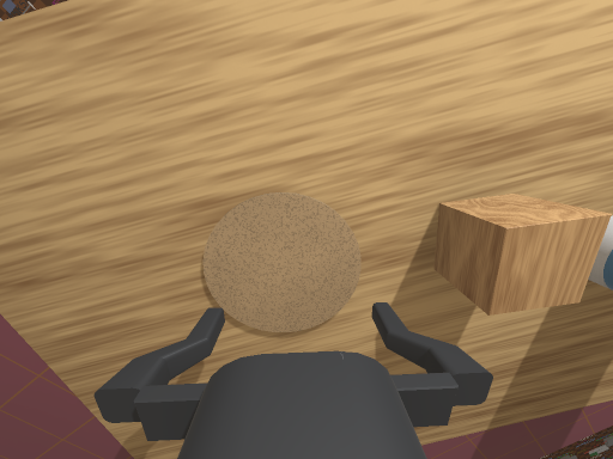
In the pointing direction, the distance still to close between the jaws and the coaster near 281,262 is 2.5 cm.
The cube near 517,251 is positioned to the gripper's right.
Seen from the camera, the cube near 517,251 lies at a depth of 10.5 cm.
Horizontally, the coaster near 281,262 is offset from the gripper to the left.
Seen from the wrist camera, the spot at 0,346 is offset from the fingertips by 21.4 cm left.
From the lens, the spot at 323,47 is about 11.4 cm away.
